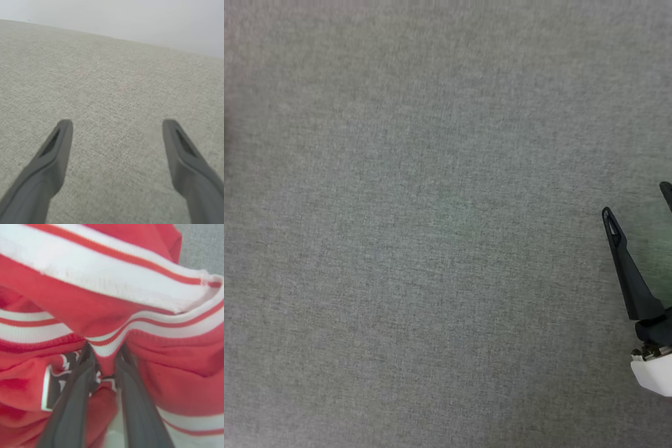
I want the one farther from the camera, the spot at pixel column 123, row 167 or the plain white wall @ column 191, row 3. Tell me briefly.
The farther one is the plain white wall @ column 191, row 3.
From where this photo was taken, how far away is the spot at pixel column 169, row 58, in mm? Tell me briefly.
Estimated at 282mm.
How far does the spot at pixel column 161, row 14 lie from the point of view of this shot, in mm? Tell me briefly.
493mm or so.
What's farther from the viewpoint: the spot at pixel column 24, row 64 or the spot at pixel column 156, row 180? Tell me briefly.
The spot at pixel column 24, row 64, by depth.
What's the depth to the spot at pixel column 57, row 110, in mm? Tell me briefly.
Estimated at 184mm.
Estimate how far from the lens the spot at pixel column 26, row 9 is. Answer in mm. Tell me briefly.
About 734mm.
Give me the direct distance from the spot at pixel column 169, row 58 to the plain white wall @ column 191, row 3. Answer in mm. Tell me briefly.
They're about 240mm apart.
